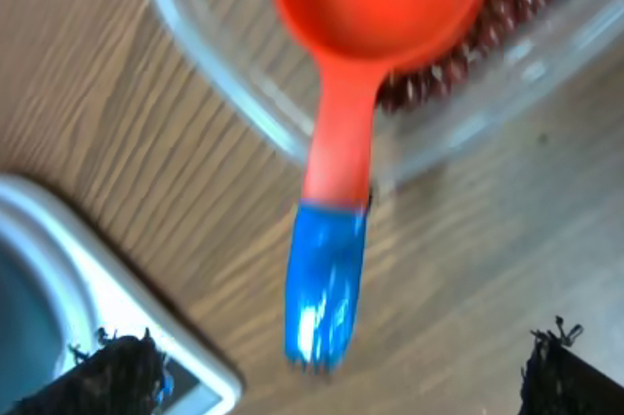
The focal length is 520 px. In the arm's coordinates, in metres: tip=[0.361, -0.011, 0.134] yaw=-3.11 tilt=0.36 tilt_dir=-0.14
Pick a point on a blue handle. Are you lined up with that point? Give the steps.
Blue handle: at (328, 236)
Spot straight below the gripper: (463, 147)
Gap right in the picture ≈ -0.026 m
Gap up in the picture ≈ -0.004 m
Picture right, in the arm's axes = (cos(yaw), sin(yaw)) = (cos(-3.11), sin(-3.11)) = (-1.000, -0.032)
Picture up, in the arm's axes = (-sin(yaw), cos(yaw)) = (0.032, -1.000)
Move = gap right · picture right + gap up · picture up = -0.026 · (-1.000, -0.032) + (-0.004) · (0.032, -1.000) = (0.026, 0.005) m
New position = tip + move = (0.361, -0.011) + (0.026, 0.005) = (0.387, -0.006) m
Distance to move = √(0.026² + 0.005²) = 0.026 m
Lined up (within 0.02 m)? 0.026 ≥ 0.02, so no
